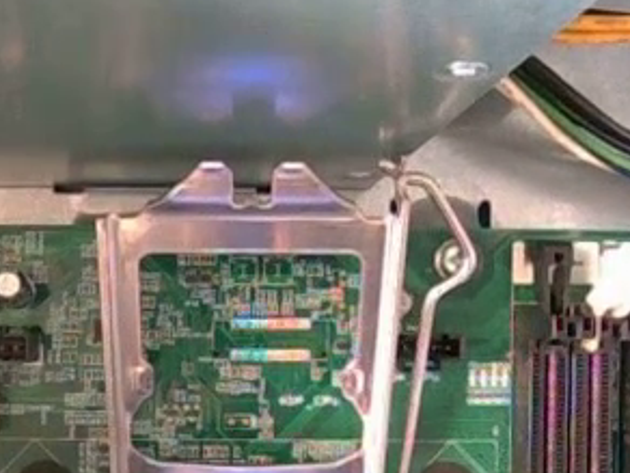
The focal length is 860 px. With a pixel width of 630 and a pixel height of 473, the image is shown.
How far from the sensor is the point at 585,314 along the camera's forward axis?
0.512ft

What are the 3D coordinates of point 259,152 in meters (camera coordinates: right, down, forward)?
(-0.009, -0.013, 0.138)

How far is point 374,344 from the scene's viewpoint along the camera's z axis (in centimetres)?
13.9

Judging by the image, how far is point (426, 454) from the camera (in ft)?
0.527

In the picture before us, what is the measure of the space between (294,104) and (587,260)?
0.078 m

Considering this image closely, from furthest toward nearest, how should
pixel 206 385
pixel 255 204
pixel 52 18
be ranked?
pixel 206 385 > pixel 255 204 > pixel 52 18

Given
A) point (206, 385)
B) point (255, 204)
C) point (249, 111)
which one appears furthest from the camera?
point (206, 385)

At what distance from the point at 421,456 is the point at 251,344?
38mm

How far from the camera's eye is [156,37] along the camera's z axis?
0.085m

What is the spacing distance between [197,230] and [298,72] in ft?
0.140

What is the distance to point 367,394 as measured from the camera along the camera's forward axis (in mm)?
144

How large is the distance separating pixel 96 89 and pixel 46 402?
7.2 cm

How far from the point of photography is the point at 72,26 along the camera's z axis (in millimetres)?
81

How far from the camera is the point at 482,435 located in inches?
6.39

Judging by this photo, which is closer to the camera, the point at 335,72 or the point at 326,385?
the point at 335,72

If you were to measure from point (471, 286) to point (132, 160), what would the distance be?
0.220 feet

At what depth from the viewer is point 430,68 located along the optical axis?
9.8 cm

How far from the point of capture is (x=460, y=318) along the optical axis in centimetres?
16.4

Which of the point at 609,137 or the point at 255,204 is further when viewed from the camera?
the point at 609,137

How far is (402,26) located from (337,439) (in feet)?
0.306

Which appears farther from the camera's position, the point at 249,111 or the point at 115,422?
the point at 115,422

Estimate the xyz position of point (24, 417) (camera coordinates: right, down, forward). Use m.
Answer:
(-0.053, 0.033, 0.150)

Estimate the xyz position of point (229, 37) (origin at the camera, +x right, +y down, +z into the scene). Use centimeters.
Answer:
(-0.8, -1.9, 8.6)
